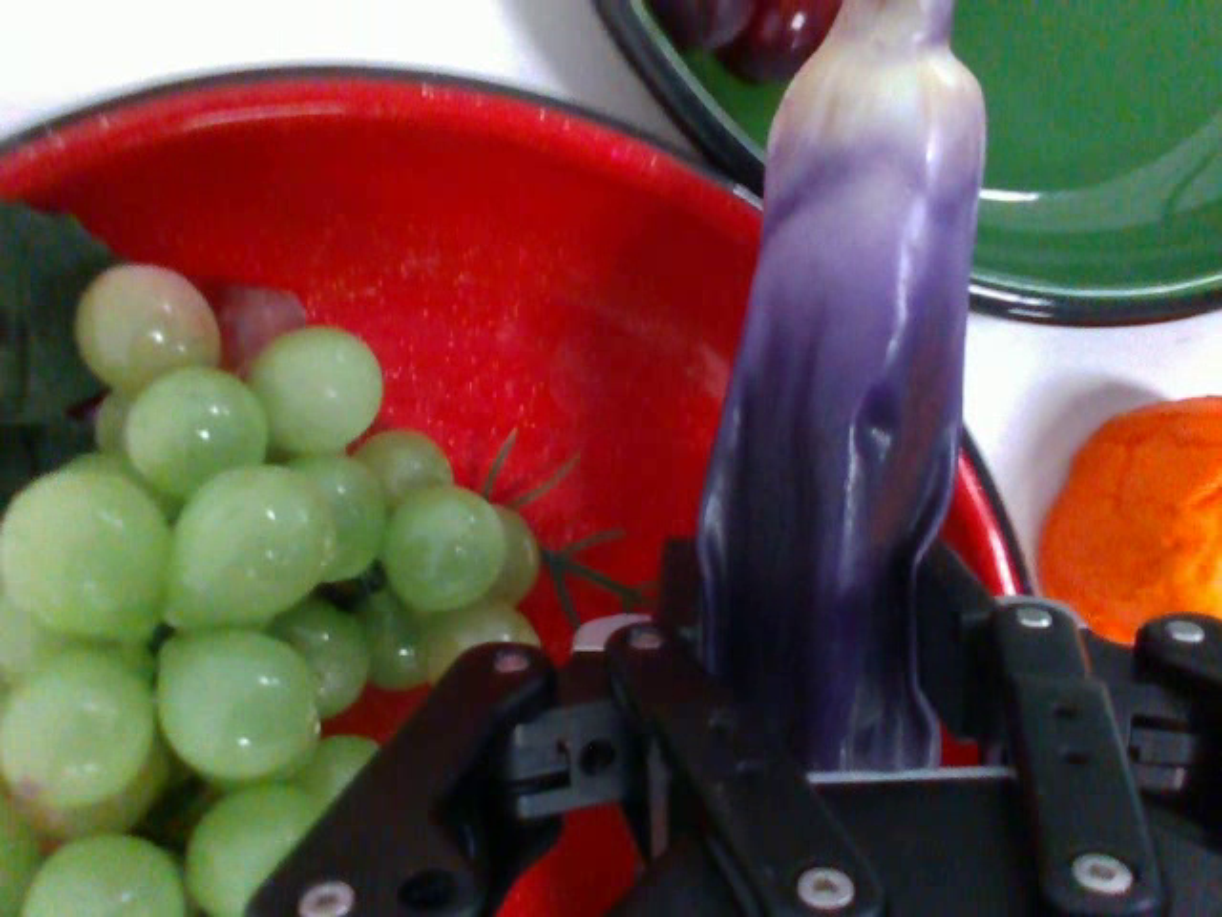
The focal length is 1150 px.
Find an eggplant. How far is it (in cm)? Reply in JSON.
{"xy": [829, 482], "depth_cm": 16.3}
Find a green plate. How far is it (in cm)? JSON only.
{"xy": [1100, 201], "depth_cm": 24.9}
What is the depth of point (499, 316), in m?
0.237
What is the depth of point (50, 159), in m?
0.185
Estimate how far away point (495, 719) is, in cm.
13.1
